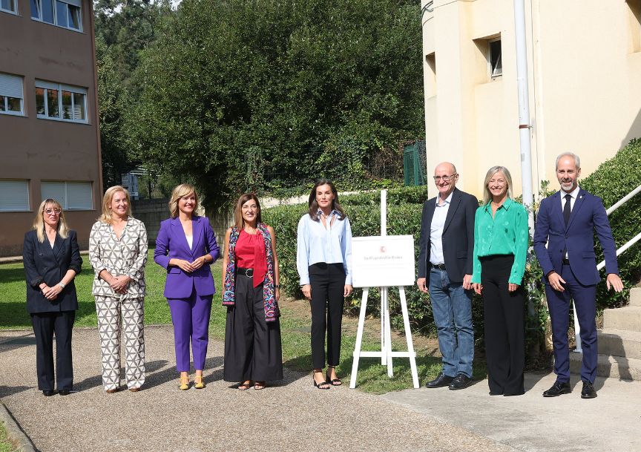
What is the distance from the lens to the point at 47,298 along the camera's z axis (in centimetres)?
785

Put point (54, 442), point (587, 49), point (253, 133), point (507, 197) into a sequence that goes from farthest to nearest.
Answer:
point (253, 133) > point (587, 49) > point (507, 197) > point (54, 442)

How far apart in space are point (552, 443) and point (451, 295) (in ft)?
7.19

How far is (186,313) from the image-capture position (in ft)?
26.0

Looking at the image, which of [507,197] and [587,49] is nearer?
[507,197]

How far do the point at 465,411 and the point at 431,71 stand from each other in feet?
31.8

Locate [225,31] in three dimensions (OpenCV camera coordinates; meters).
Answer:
(-3.12, -6.41, 26.80)

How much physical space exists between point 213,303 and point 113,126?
30.3 m

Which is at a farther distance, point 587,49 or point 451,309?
point 587,49

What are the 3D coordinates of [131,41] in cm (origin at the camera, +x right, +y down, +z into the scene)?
(-1540, -1500, 6631)

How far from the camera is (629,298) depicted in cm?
918

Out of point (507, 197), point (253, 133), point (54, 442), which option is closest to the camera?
point (54, 442)

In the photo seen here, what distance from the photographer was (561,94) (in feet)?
39.7

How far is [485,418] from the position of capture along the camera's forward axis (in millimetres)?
6234

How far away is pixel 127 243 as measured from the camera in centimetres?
794

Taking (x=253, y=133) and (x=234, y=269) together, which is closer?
(x=234, y=269)

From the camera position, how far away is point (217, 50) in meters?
26.8

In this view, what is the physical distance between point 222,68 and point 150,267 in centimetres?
797

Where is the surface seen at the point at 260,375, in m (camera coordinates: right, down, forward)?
(-0.58, 1.43, 7.79)

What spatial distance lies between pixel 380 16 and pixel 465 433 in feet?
79.1

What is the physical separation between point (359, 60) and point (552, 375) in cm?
2055

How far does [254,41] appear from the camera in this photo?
27141 millimetres

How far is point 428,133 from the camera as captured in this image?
1521 cm
